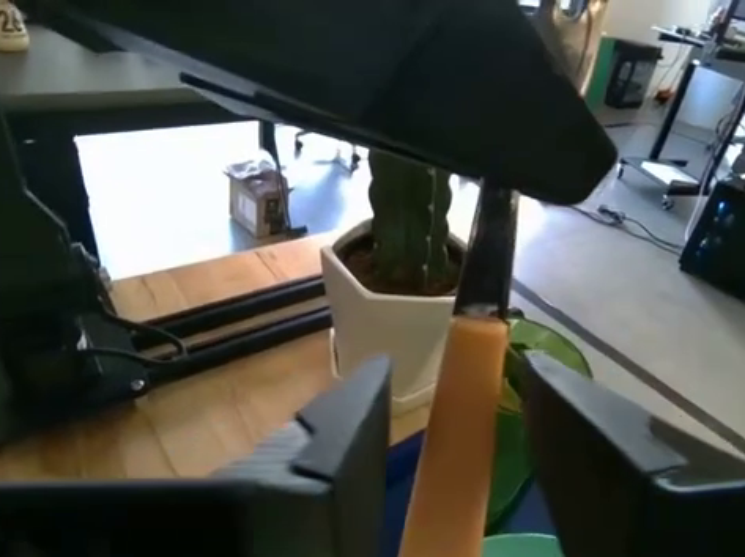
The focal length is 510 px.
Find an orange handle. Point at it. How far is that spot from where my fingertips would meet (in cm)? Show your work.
Where the fingertips would meet: at (460, 371), depth ~ 10.9 cm
Orange handle: at (444, 521), depth ~ 9.3 cm
Forward = object depth - fingertip depth = 9.3 - 10.9 = -1.6 cm
Right of the fingertips ~ -0.4 cm
Down from the fingertips ~ 2.5 cm
Straight-line distance = sqrt(forward**2 + right**2 + down**2) = sqrt((-1.6)**2 + (-0.4)**2 + 2.5**2) = 3.0 cm
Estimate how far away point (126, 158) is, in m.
2.85
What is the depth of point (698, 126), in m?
4.36
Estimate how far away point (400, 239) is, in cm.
39.7
